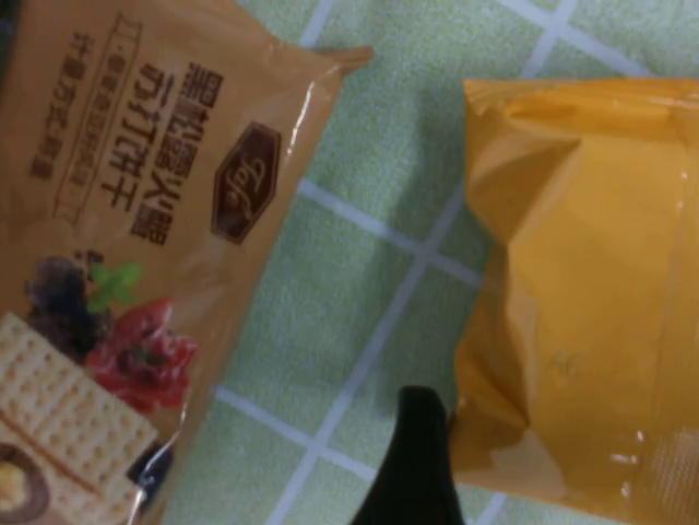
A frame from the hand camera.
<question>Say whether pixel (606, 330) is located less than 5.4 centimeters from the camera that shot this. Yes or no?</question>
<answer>No</answer>
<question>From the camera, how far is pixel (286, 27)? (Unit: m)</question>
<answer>0.134 meters</answer>
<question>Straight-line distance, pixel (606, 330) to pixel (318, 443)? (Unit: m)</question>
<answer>0.069 meters</answer>
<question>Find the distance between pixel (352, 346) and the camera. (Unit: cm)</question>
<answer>14.5 centimeters</answer>
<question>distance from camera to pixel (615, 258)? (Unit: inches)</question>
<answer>4.6 inches</answer>
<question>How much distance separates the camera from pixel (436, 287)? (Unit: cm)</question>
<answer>14.1 centimeters</answer>
